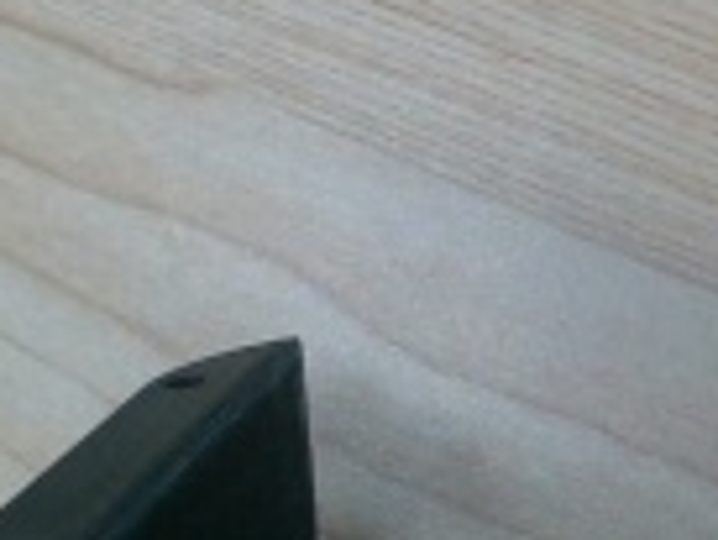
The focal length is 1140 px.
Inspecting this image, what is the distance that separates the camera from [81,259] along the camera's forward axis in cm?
12.9

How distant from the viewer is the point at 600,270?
11.4cm

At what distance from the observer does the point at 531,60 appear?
0.13 metres

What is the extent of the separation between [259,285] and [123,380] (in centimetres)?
1.6

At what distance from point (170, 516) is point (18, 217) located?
6.7 cm

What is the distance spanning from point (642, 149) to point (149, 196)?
0.174 ft

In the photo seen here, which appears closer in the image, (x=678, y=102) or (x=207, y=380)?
(x=207, y=380)

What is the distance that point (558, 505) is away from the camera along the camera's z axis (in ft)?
0.34

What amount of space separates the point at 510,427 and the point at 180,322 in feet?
0.12

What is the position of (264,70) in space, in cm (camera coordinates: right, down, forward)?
(-1.0, -2.2, 13.8)

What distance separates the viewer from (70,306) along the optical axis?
0.413 feet

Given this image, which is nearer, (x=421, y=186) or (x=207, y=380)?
(x=207, y=380)

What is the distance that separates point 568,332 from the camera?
11.1 centimetres

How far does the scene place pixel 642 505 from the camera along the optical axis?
100 mm

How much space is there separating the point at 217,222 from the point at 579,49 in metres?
0.04

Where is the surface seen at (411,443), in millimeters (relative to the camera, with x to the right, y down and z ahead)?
(5, 16, 109)

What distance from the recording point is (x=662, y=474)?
10.1cm

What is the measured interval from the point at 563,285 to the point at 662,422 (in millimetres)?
18

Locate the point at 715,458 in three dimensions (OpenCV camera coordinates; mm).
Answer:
(33, 17, 101)

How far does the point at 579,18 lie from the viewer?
133 millimetres
